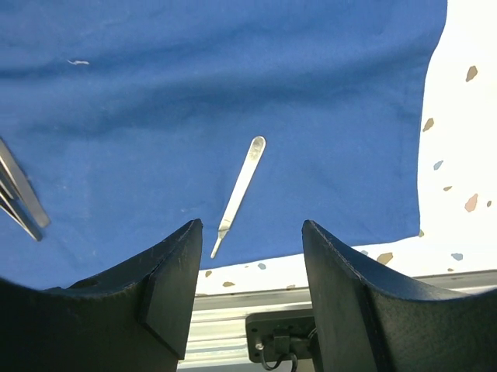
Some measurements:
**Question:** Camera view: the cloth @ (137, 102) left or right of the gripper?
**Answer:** The answer is left.

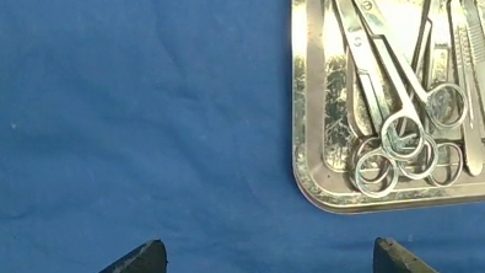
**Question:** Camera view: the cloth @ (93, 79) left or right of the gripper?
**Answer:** The answer is left.

